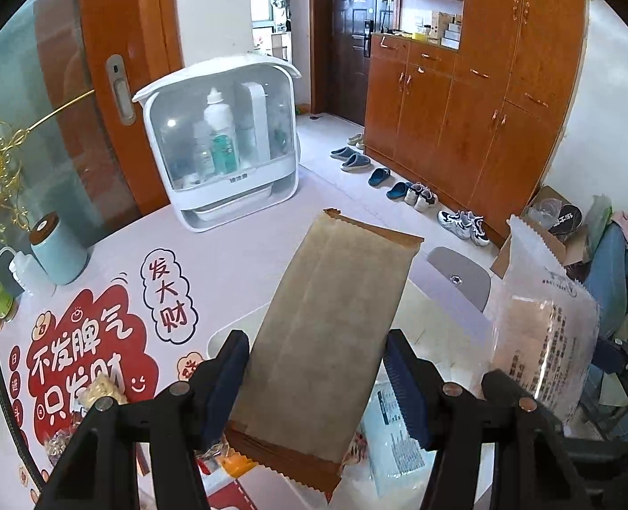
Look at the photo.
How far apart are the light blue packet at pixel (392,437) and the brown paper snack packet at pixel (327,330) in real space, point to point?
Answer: As the crow flies, the light blue packet at pixel (392,437) to the brown paper snack packet at pixel (327,330) is 23.3 cm.
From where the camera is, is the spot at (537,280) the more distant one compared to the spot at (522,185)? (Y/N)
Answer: N
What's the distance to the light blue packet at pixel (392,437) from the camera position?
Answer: The light blue packet at pixel (392,437) has a depth from the camera of 24.3 cm.
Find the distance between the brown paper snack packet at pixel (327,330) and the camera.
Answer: The distance from the camera to the brown paper snack packet at pixel (327,330) is 10.6 cm.
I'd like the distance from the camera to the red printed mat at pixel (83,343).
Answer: In camera coordinates, the red printed mat at pixel (83,343) has a depth of 32.8 cm.
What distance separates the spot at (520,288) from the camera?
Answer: The spot at (520,288) lies at roughly 10.0 cm from the camera.
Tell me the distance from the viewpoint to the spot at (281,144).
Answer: In this image, the depth of the spot at (281,144) is roughly 46.2 cm.
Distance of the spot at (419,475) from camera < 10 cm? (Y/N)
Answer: N
